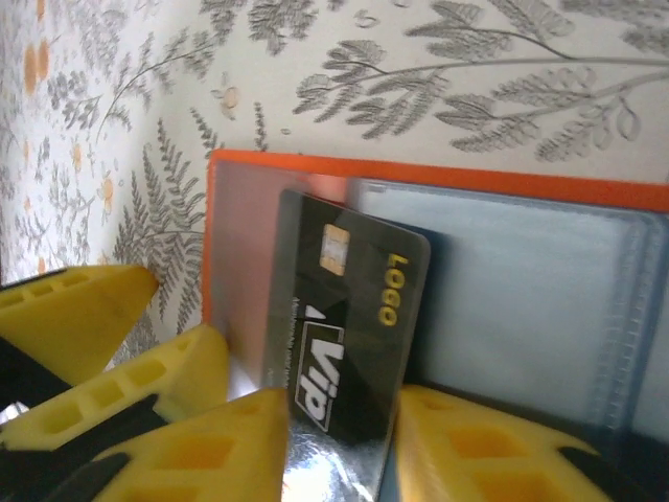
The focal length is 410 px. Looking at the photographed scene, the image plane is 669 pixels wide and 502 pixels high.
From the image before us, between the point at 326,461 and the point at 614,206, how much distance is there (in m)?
0.088

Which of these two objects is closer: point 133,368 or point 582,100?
point 582,100

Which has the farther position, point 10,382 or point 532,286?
point 10,382

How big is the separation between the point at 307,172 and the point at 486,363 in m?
0.065

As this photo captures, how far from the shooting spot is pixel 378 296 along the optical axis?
0.294ft

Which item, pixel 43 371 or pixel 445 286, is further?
pixel 43 371

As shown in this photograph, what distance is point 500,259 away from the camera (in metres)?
0.077

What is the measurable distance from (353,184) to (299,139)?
1.32 inches

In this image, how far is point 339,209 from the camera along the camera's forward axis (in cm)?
9.7

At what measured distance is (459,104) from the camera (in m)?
0.089

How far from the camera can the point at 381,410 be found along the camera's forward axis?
0.091m

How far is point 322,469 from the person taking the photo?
10.6 cm

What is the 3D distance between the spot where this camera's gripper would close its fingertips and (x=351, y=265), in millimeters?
32

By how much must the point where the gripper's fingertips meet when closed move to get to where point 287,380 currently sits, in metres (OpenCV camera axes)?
(-0.015, 0.001, 0.023)

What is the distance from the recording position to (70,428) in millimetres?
104

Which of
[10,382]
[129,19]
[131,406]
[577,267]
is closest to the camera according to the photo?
[577,267]

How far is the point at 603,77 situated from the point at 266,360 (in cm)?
10.9

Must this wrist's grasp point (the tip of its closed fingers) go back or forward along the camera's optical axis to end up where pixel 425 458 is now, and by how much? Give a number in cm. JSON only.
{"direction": "back", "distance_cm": 3.0}

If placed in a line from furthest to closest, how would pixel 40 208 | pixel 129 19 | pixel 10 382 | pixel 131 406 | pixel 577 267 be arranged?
pixel 40 208
pixel 129 19
pixel 10 382
pixel 131 406
pixel 577 267

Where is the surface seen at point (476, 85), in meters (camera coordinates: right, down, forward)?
(0.029, -0.035, 0.086)

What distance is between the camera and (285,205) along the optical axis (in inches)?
4.49

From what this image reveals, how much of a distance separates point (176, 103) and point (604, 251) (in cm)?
16.7

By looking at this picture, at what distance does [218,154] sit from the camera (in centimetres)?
14.9

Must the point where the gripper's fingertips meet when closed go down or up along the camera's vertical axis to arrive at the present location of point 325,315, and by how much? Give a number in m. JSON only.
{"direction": "up", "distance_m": 0.020}

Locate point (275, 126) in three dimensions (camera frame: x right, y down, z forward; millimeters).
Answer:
(-20, -40, 131)

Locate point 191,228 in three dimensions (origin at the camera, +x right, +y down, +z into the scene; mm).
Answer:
(-60, -9, 169)

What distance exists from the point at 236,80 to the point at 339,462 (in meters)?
0.126
